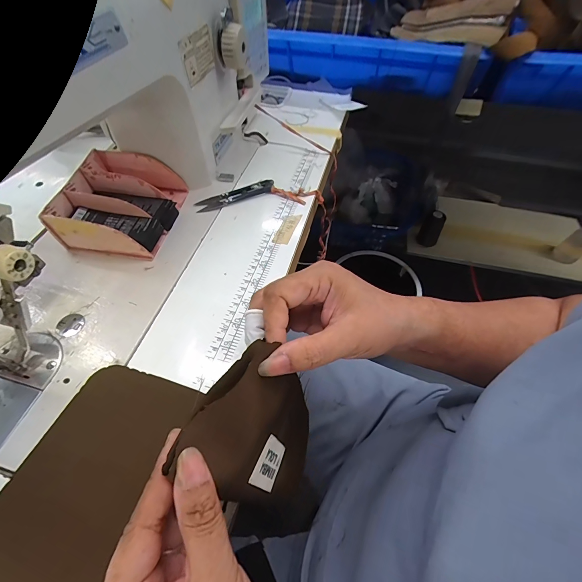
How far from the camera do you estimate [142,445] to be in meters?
0.240

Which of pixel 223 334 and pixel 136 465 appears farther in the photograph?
pixel 223 334

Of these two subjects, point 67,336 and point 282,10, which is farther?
point 282,10

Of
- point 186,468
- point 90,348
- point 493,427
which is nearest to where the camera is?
point 186,468

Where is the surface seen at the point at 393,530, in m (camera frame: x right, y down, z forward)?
(0.078, 0.181, 0.240)

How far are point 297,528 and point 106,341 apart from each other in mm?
368

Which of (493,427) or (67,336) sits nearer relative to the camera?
(493,427)

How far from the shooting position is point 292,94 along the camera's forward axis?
0.559 m

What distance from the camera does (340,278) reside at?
0.218m

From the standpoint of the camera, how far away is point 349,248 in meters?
1.002

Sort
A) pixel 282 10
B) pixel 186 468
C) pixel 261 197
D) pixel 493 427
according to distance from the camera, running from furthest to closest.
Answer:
pixel 282 10 > pixel 261 197 > pixel 493 427 > pixel 186 468

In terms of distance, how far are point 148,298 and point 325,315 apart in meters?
0.191

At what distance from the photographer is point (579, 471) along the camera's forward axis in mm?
154

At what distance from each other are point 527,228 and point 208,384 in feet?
3.840

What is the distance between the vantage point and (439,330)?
245mm

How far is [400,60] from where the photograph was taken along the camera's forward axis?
51.3 cm

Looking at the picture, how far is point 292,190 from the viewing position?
41.6 cm

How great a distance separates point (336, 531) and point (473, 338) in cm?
21.6

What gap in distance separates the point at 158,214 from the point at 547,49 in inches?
22.56

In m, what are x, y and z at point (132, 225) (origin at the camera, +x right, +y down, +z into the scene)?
(-0.169, -0.070, 0.338)

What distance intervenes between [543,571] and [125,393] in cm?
27.9

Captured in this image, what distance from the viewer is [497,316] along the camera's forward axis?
0.283 metres

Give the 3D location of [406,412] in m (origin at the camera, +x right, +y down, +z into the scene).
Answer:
(0.141, 0.149, 0.388)
